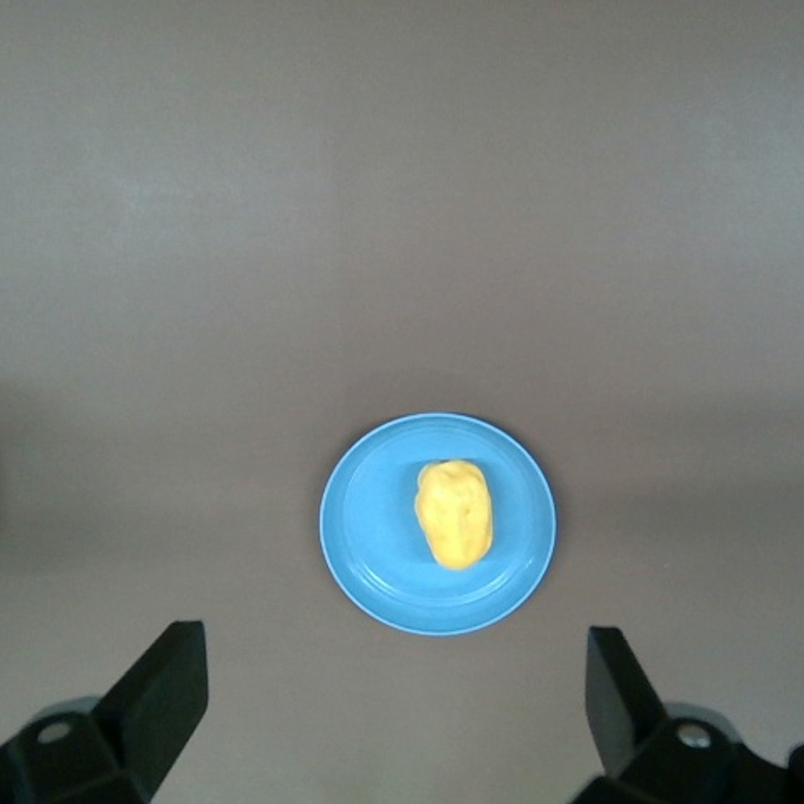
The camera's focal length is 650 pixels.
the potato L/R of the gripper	right
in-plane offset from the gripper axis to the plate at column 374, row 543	47 mm left and 107 mm down
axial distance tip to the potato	335 mm
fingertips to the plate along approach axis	390 mm
